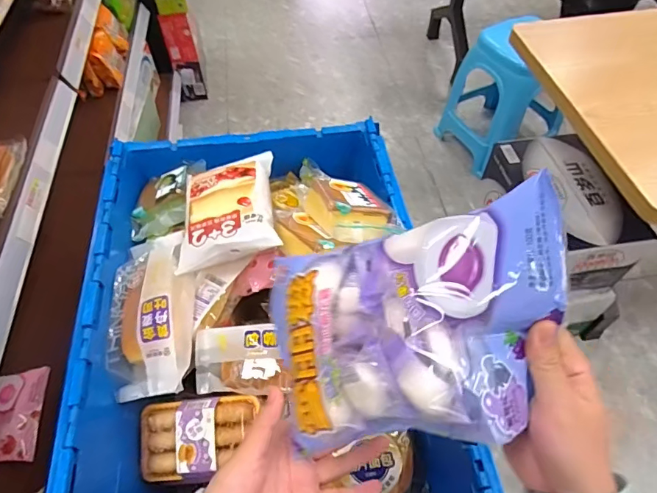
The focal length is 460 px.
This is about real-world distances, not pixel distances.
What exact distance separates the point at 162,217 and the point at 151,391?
266 mm

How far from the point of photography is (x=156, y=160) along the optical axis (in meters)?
0.76

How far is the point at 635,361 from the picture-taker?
1450 mm

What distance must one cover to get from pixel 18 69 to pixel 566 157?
139.3 cm

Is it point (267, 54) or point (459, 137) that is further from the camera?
point (267, 54)

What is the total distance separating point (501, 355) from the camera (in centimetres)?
25.6

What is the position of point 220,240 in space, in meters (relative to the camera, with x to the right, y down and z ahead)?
(-0.135, -0.007, 0.570)

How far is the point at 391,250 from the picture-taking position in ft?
0.93

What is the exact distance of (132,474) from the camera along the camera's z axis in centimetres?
55.5

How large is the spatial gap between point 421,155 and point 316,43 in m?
1.17

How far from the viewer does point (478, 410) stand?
0.24 m

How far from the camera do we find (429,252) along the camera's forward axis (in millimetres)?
265

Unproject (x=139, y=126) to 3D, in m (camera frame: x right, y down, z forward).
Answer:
(-0.692, -0.438, 1.670)

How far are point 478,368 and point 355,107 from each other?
206.0cm

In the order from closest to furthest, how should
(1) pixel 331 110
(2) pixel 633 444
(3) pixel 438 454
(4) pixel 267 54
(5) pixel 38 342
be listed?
(3) pixel 438 454, (5) pixel 38 342, (2) pixel 633 444, (1) pixel 331 110, (4) pixel 267 54

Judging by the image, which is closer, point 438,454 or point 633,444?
point 438,454

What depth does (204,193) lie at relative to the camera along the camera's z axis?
2.063 feet

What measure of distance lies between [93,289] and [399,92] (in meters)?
1.96

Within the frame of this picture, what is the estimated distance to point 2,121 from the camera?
39.02 inches

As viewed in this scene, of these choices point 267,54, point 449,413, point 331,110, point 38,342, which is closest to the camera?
point 449,413

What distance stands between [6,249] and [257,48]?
230.1cm

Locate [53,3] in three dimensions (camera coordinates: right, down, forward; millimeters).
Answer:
(-698, -617, 1155)
